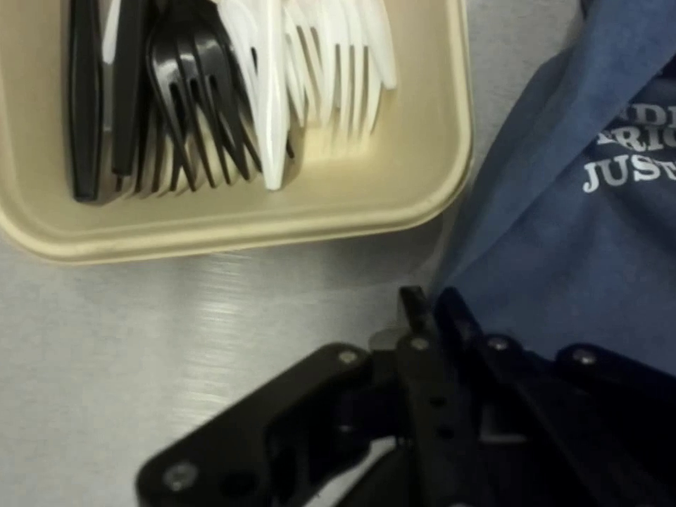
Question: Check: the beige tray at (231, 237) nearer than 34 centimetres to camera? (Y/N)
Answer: Y

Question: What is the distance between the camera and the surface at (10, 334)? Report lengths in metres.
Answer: about 0.208 metres

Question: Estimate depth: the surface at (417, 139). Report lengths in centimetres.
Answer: about 17.2 centimetres

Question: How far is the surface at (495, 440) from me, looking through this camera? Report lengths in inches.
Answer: about 3.9 inches

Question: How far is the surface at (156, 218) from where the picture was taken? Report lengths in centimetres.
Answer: about 16.0 centimetres

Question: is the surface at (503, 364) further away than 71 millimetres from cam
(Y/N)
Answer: Y

